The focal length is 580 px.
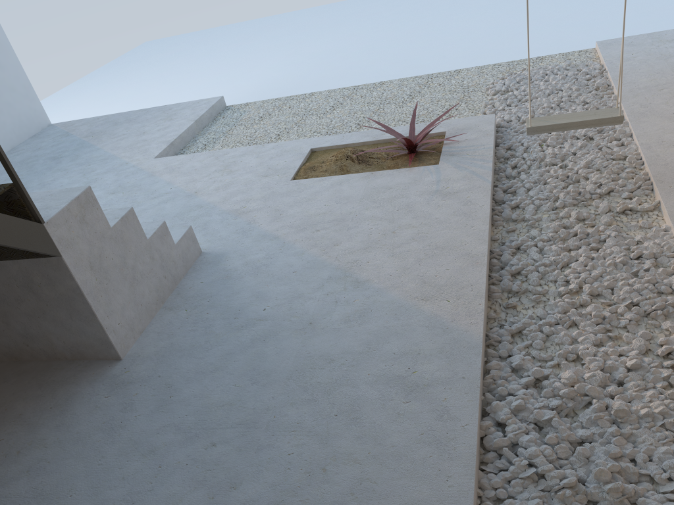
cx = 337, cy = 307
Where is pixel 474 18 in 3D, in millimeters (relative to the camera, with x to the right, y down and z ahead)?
(2318, -4880, 9814)

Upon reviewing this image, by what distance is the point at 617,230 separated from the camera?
286 centimetres

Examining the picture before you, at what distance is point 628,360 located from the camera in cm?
215

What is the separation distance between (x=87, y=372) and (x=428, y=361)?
1.58 meters

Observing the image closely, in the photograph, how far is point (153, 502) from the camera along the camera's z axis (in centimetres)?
200

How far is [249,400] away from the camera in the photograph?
90.8 inches

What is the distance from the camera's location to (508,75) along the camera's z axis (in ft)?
16.5

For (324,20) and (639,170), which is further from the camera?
(324,20)

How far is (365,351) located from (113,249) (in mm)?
1273

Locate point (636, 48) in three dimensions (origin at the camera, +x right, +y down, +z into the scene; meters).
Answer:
(2.46, -2.13, 4.78)

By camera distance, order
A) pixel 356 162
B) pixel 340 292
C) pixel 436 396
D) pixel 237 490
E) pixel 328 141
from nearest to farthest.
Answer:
pixel 237 490
pixel 436 396
pixel 340 292
pixel 356 162
pixel 328 141

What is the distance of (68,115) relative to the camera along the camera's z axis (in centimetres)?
1070

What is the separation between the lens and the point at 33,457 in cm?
231

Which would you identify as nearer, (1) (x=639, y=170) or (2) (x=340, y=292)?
(2) (x=340, y=292)

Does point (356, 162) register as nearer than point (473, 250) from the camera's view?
No

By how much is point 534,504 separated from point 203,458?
1138 mm

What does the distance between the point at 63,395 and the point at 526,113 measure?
11.9 feet

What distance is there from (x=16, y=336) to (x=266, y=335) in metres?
1.23

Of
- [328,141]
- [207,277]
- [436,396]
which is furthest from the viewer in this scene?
[328,141]

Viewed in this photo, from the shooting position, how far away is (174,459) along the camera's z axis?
2.14 metres

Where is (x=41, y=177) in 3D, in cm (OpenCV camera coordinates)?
(-272, -120, 535)

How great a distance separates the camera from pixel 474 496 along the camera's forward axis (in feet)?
5.79

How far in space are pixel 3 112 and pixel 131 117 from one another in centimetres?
139
